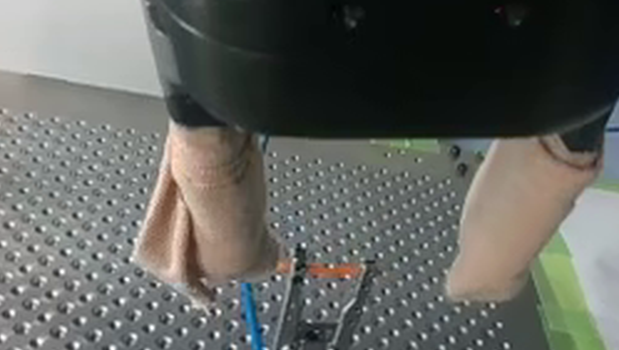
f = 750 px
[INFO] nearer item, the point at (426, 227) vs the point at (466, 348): point at (466, 348)
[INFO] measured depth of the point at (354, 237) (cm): 58.1
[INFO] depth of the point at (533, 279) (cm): 58.6
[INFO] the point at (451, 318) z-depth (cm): 52.6
